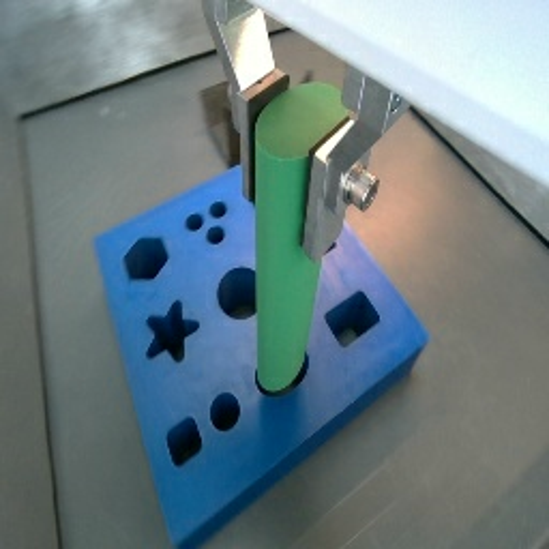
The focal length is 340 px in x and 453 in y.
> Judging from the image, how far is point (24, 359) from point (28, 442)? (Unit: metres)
Best guess: 0.064 metres.
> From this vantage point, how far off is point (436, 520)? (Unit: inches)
Somewhere near 10.4 inches.
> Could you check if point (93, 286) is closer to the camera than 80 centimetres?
Yes
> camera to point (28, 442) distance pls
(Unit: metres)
Its depth is about 0.274 metres.
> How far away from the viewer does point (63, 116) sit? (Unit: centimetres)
50.9 centimetres from the camera.
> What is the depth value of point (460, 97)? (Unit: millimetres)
Looks like 67 millimetres.
